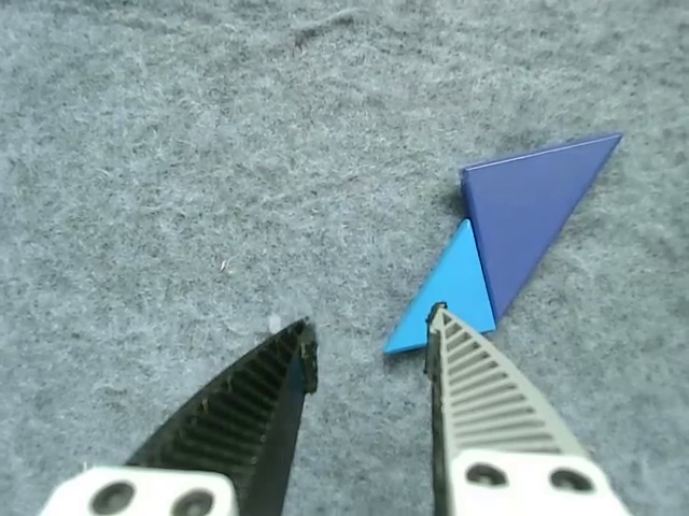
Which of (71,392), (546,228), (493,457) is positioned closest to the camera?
(493,457)

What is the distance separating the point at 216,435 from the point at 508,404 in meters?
0.054

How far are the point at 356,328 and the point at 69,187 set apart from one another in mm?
107

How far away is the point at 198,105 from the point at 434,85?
0.077 m

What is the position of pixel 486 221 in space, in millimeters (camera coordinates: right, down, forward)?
(42, -11, 144)

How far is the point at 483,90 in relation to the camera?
153mm

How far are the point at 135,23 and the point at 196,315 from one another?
0.099 m

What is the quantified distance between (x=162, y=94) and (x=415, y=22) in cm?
8.5

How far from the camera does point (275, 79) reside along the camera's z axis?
15.8 cm

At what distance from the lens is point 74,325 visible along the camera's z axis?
164 mm

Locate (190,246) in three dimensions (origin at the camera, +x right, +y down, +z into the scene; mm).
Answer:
(-51, -4, 161)

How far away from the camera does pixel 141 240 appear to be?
0.162 meters

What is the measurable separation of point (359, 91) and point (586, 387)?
117mm

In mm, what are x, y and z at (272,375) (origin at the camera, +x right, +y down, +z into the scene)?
(-16, 26, 109)

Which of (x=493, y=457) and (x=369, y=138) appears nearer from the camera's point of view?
(x=493, y=457)

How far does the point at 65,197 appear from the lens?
0.164 meters

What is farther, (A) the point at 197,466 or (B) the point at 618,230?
(B) the point at 618,230

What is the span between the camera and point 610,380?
151mm

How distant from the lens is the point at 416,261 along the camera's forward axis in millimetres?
155

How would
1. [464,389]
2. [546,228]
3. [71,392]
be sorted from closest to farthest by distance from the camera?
[464,389] < [546,228] < [71,392]

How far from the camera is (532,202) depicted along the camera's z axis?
5.63 inches

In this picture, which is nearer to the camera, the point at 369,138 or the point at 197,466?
the point at 197,466

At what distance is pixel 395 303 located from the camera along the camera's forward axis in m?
0.155
